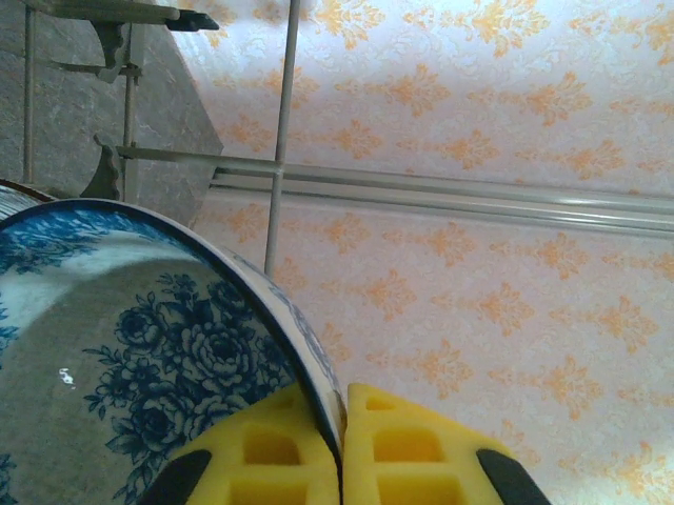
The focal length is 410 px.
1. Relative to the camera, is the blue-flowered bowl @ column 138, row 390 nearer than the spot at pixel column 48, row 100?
Yes
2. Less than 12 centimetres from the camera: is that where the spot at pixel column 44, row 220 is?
Yes
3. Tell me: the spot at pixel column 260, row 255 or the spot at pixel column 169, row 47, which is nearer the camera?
The spot at pixel column 169, row 47
